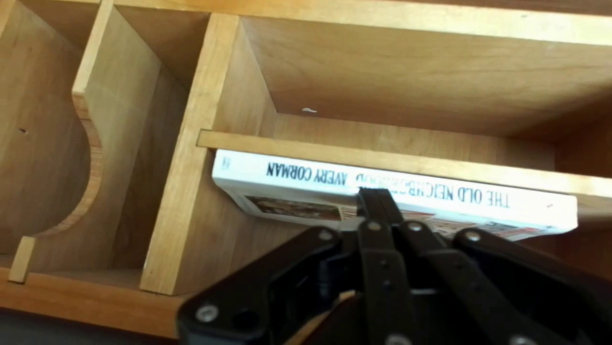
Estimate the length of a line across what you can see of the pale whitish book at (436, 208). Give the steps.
Real size ≈ 17.8 cm
Edges: (214, 180), (575, 227)
Size in pixels = √((575 − 214)² + (227 − 180)²) = 364 px
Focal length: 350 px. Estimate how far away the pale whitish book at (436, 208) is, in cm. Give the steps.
Distance from the camera = focal length × real size ÷ size in pixels = 350 × 17.8 ÷ 364 = 17.1 cm
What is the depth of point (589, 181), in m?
0.169
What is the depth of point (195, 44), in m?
0.243
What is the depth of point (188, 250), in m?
0.179
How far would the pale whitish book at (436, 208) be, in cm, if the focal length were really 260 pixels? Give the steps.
Distance from the camera = focal length × real size ÷ size in pixels = 260 × 17.8 ÷ 364 = 12.7 cm
